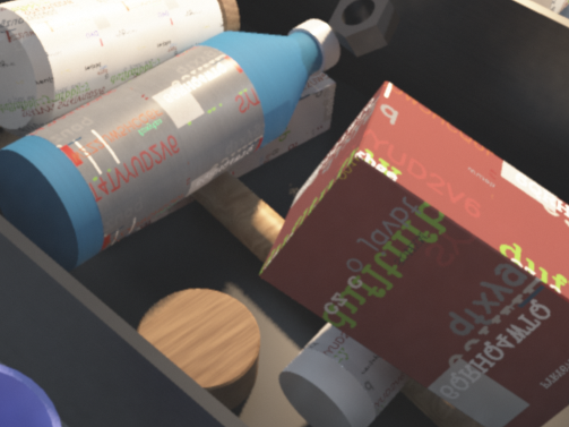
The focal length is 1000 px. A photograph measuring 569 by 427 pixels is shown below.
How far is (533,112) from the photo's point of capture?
1.879 ft

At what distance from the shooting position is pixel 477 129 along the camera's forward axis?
0.609 meters

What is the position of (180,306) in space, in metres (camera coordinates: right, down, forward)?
(-0.052, 0.046, 0.500)

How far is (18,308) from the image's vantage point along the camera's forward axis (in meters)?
0.441

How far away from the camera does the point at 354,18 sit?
573 mm

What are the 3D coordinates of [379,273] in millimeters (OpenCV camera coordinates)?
(37, 24, 397)

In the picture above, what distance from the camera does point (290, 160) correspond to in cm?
61.4

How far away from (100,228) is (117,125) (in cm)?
5.0

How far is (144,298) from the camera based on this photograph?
0.534 meters

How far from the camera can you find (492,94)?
1.922ft

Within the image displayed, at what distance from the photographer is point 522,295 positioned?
1.264 feet

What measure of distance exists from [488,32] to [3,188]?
10.95 inches

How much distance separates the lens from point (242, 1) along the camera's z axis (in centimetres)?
69.5

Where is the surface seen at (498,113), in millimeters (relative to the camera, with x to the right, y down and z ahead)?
(124, -58, 591)
